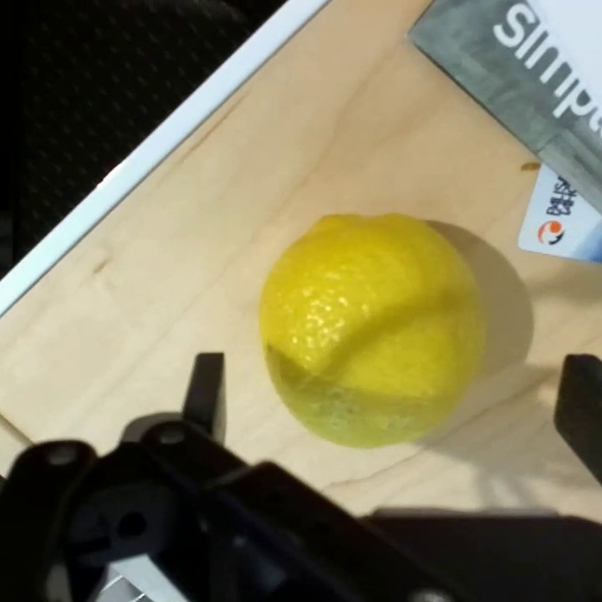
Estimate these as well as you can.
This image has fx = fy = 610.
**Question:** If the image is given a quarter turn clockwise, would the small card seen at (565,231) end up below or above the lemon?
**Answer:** below

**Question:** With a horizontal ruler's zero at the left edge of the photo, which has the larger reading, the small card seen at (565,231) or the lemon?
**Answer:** the small card

